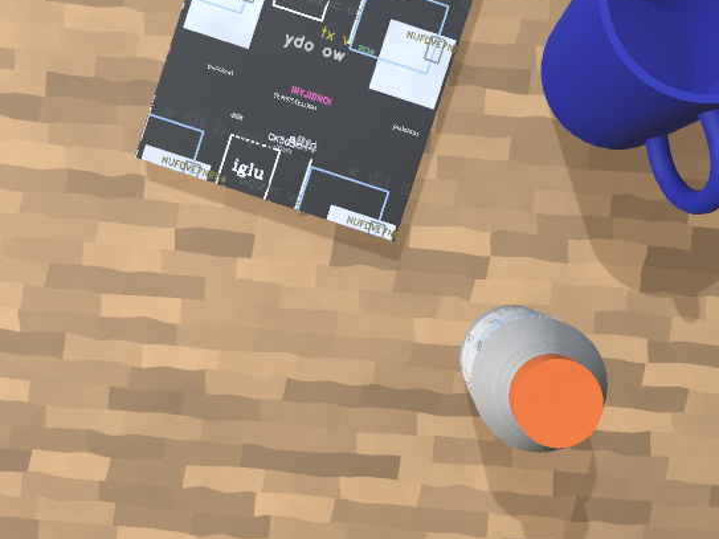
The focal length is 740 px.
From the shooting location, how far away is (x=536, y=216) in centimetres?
35.1

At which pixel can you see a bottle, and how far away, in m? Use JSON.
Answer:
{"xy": [532, 378], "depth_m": 0.243}

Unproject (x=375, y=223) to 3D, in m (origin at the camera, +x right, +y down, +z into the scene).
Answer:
(0.008, -0.022, 0.342)

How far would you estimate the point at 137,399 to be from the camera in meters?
0.366

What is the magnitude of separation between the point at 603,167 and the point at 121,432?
0.266 metres

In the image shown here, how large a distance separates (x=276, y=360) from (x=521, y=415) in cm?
15.0

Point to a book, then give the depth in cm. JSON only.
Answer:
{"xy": [313, 74], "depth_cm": 34.2}

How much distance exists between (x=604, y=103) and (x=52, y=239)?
26.2 cm

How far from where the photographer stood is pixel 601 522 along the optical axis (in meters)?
0.352

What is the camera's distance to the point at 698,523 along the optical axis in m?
0.348

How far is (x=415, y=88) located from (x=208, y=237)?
4.79 inches

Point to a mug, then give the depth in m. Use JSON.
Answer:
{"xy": [685, 45], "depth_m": 0.341}

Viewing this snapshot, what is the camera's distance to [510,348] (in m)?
0.267

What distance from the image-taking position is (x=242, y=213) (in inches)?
14.19

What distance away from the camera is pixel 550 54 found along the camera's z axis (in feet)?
1.072

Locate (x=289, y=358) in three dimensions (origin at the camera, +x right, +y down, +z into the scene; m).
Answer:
(-0.034, 0.043, 0.360)

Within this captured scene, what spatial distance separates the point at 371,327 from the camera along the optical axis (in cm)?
35.7
